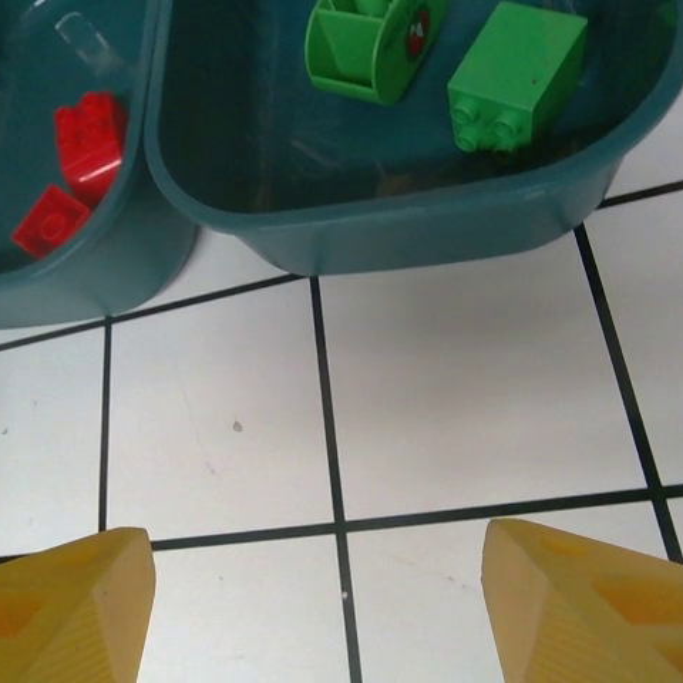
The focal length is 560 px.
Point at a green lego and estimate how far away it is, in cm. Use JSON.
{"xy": [512, 84], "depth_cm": 18.8}
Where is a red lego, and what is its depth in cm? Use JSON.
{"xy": [57, 214], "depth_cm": 25.1}
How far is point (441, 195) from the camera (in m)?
0.150
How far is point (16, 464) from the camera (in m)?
0.251
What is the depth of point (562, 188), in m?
0.145
